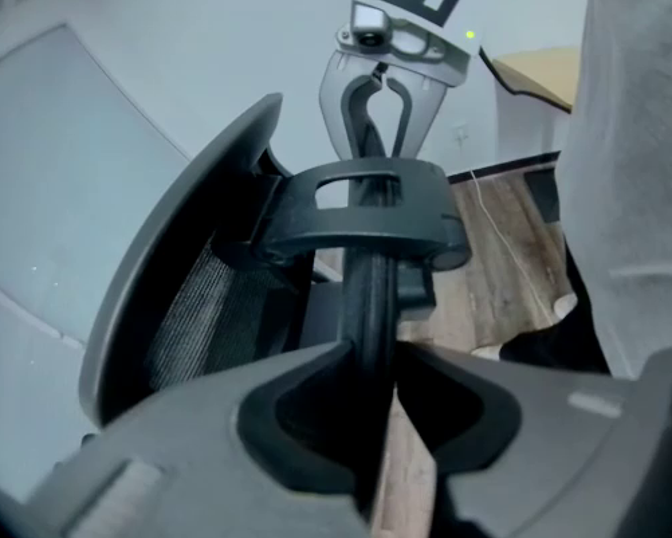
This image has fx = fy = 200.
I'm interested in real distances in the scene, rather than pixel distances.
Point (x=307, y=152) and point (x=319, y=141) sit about 10.9 cm from each other.
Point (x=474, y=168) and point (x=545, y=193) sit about 45.7 cm from each other.
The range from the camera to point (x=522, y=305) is 67.0 cm.
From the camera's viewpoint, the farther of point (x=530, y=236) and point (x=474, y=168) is point (x=474, y=168).
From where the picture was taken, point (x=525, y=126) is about 65.2 cm away.
